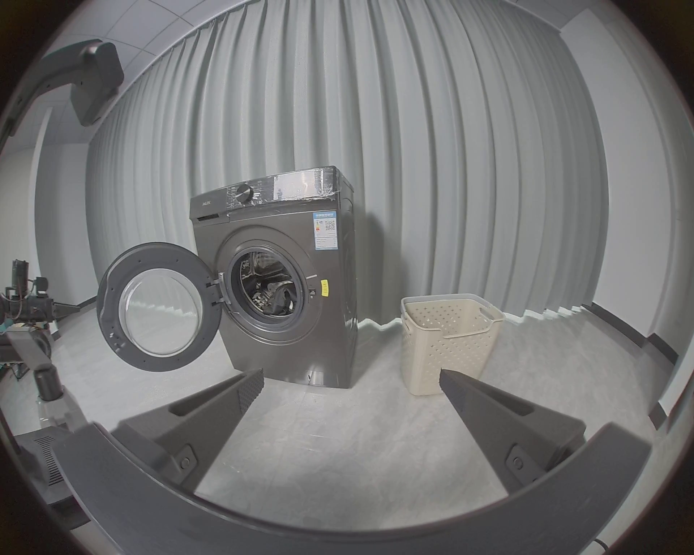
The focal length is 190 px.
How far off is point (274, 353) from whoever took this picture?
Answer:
about 71.3 centimetres
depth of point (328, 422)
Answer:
about 58.2 centimetres
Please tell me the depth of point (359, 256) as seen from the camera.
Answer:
about 108.4 centimetres
